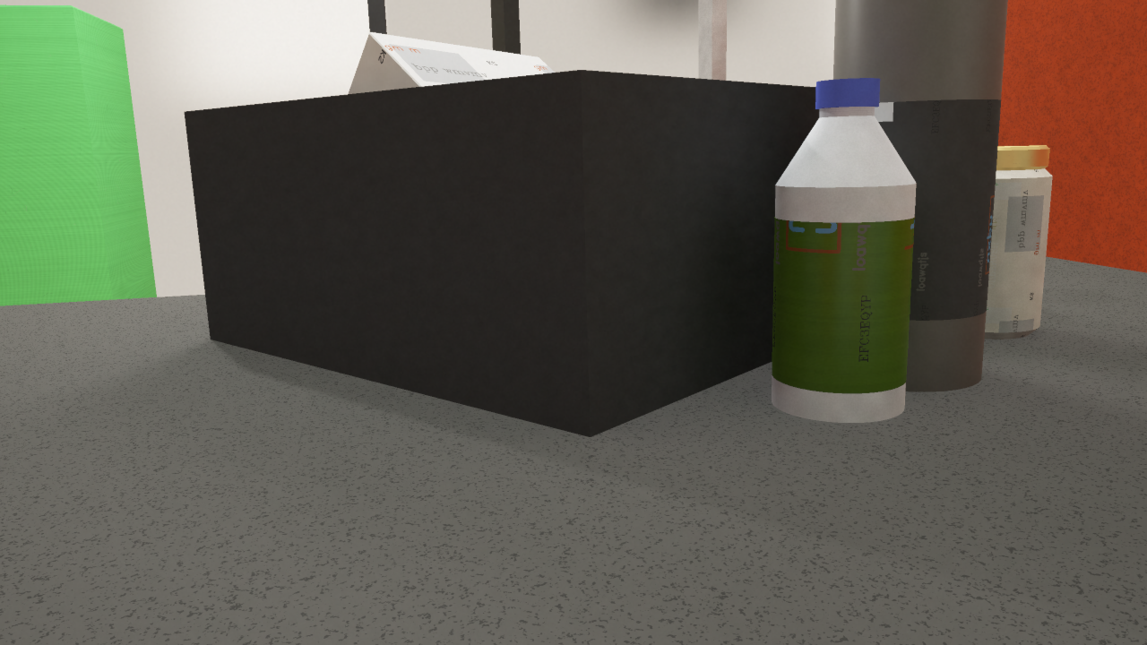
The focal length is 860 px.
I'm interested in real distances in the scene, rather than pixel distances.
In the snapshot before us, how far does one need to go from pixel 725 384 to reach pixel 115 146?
5.617 feet

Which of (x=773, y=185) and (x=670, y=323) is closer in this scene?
(x=670, y=323)

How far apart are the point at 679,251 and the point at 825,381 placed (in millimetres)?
100

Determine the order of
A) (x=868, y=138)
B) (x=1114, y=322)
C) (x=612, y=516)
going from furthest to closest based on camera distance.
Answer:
(x=1114, y=322) > (x=868, y=138) > (x=612, y=516)

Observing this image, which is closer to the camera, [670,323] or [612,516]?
[612,516]

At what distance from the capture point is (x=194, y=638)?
24.9 centimetres

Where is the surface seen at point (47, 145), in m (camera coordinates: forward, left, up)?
(1.639, 1.005, 0.338)

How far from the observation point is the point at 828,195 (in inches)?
15.87

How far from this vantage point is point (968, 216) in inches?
17.82

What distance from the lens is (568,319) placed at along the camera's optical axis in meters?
0.408

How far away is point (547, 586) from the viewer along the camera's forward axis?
0.273 metres

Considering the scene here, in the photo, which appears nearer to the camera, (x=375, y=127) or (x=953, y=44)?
(x=953, y=44)

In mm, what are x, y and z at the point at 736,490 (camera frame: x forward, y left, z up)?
(344, -65, -67)

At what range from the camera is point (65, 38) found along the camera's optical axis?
1.611m

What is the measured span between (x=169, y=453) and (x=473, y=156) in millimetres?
204

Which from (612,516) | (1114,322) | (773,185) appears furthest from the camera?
(1114,322)

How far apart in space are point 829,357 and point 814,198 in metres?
0.078

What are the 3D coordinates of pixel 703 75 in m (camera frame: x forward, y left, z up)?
(3.278, -0.499, 0.944)

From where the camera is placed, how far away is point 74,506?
0.346 meters

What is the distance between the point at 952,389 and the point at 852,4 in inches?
8.45

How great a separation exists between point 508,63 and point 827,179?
303 mm

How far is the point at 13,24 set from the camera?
1.590 m

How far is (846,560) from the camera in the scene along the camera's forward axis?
0.932 feet
